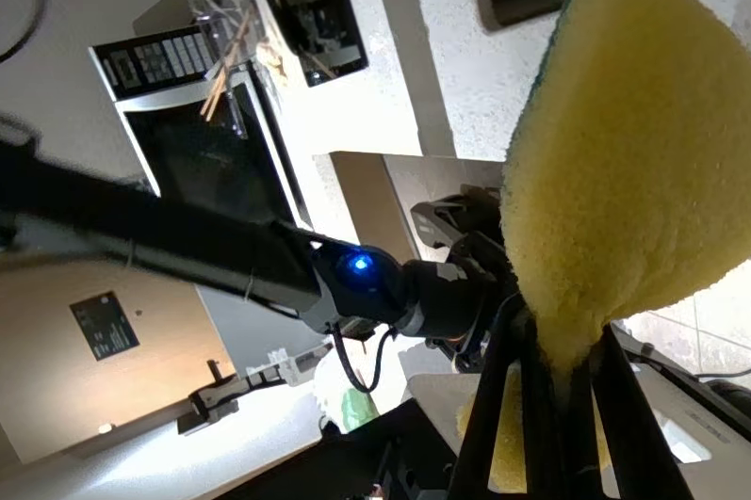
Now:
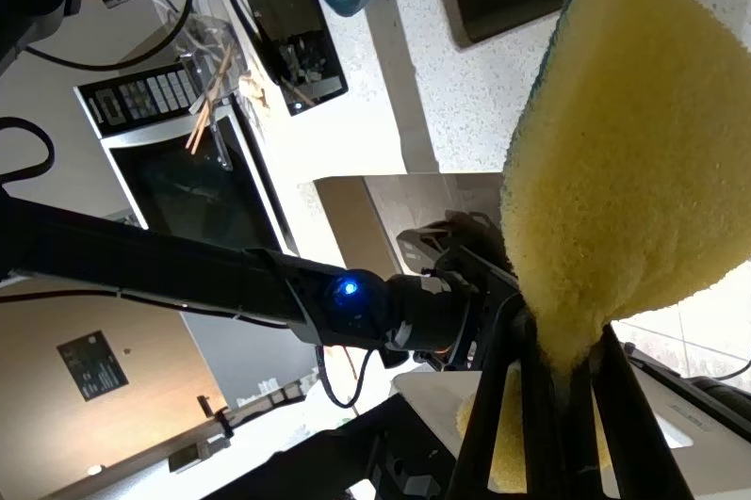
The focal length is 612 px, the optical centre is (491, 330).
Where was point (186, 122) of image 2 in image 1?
[201, 88]
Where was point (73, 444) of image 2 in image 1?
[84, 402]
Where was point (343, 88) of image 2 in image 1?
[362, 59]
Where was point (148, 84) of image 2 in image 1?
[164, 47]
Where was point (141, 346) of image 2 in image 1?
[153, 309]
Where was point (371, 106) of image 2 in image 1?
[391, 84]
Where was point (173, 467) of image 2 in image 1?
[182, 429]
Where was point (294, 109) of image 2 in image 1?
[312, 79]
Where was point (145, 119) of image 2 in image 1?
[160, 82]
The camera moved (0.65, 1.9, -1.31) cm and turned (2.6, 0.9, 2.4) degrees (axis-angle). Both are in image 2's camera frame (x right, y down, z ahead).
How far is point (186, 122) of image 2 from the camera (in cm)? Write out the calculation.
Same point in image 1: (201, 88)
Lens distortion: small
Without the rotation = (201, 88) rotated by (-2.6, -0.9, -2.4) degrees = (185, 130)
Parallax in y = 130 - 122 = 8 px, too small to triangulate
Depth ≈ 125.6 cm
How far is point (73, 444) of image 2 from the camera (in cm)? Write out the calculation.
Same point in image 1: (84, 402)
Lens distortion: small
Without the rotation = (84, 402) rotated by (-2.6, -0.9, -2.4) degrees = (71, 449)
Parallax in y = 449 - 444 = 5 px, too small to triangulate
Depth ≈ 303.5 cm
